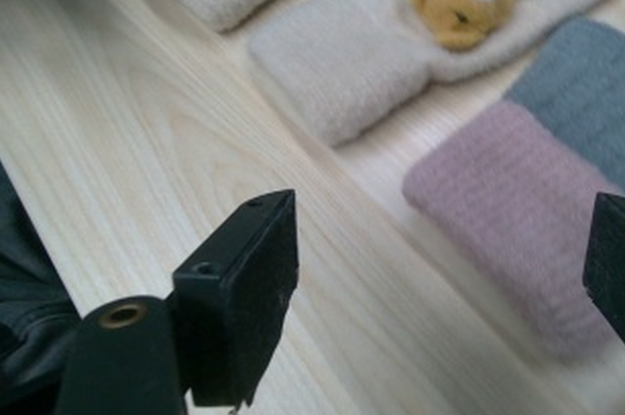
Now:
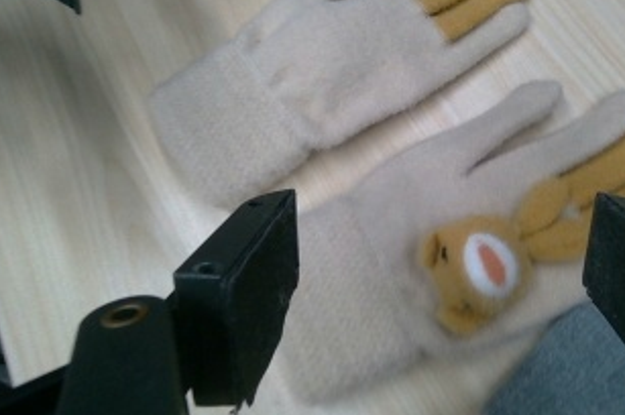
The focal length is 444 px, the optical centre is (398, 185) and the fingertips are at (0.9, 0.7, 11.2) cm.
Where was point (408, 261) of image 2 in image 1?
[401, 17]
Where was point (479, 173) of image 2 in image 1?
out of view
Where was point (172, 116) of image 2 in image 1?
out of view
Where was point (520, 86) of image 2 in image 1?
out of view
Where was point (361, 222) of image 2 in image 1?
out of view
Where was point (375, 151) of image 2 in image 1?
out of view
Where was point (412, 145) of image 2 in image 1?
out of view
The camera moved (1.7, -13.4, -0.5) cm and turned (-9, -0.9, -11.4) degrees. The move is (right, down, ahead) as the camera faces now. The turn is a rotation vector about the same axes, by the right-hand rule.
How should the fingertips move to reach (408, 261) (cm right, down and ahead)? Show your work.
In image 1: (401, 17)
Lens distortion: small
Corrected for the turn = (401, 17) rotated by (9, 0.9, 11.4) degrees = (451, -63)
Parallax in y = -63 - 261 = -324 px
Pixels from centre = -63 - 185 = -248 px
Depth = (focal length * move down - pixels from centre * move ahead) / parallax = (444 * (-13.4) - (-248) * (-0.5)) / (-324) = (-5949.6 - 124) / (-324) = -6073.6 / (-324) = 18.7 cm
Right of the camera = (x - centre x) * depth / focal length = (408 - 398) * 18.7 / 444 = 0.4 cm
Down from the camera = (y - centre y) * depth / focal length = (261 - 185) * 18.7 / 444 = 3.2 cm
Offset = (right, down, depth) - fingertips = (0.4, 3.2, 18.7) - (0.9, 0.7, 11.2) = (-0.5, 2.5, 7.5) cm
Would closing now pinch that exact spot? no
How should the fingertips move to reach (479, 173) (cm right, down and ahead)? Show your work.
In image 1: out of view, so can't triangulate
Depth ~ 20.1 cm
Right of the camera = (x - centre x) * depth / focal length = (479 - 398) * 20.1 / 444 = 3.7 cm
Down from the camera = (y - centre y) * depth / focal length = (173 - 185) * 20.1 / 444 = -0.5 cm
Offset = (right, down, depth) - fingertips = (3.7, -0.5, 20.1) - (0.9, 0.7, 11.2) = (2.8, -1.2, 8.9) cm
Would closing now pinch that exact spot? no
